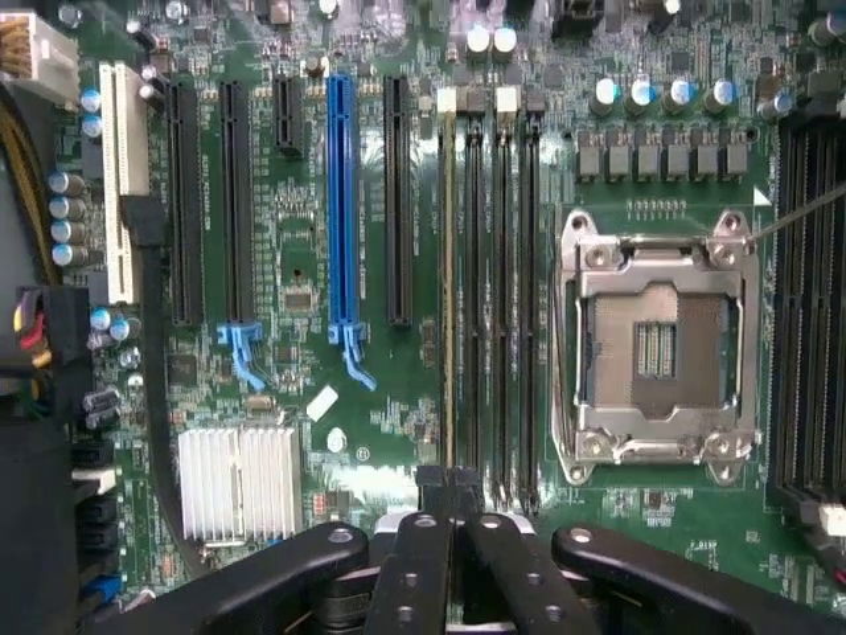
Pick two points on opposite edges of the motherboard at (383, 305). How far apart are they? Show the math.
Real size ≈ 26.2 cm
Edges: (93, 305), (783, 305)
Size in the image = 783 − 93 = 690 px
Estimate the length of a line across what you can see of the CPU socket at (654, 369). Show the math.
Real size ≈ 8.4 cm
Edges: (654, 463), (656, 235)
Size in the image = √((656 − 654)² + (463 − 235)²) = 228 px
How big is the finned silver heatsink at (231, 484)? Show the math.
Real size ≈ 4.4 cm
Edges: (181, 486), (298, 482)
Size in the image = √((298 − 181)² + (486 − 482)²) = 117 px
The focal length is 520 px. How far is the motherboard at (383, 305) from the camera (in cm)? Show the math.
Distance from the camera = focal length × real size ÷ size in the image = 520 × 26.2 ÷ 690 = 19.7 cm
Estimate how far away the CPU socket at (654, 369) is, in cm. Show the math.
Distance from the camera = focal length × real size ÷ size in the image = 520 × 8.4 ÷ 228 = 19.2 cm
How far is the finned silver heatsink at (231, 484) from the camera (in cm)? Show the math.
Distance from the camera = focal length × real size ÷ size in the image = 520 × 4.4 ÷ 117 = 19.6 cm
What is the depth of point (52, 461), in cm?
17.6
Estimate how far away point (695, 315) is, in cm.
19.1
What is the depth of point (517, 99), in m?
0.18
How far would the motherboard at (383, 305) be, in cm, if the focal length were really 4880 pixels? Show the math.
Distance from the camera = focal length × real size ÷ size in the image = 4880 × 26.2 ÷ 690 = 185.3 cm
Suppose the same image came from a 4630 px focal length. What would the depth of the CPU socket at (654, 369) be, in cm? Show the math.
Distance from the camera = focal length × real size ÷ size in the image = 4630 × 8.4 ÷ 228 = 170.6 cm
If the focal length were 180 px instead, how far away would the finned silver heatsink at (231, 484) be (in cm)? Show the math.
Distance from the camera = focal length × real size ÷ size in the image = 180 × 4.4 ÷ 117 = 6.8 cm
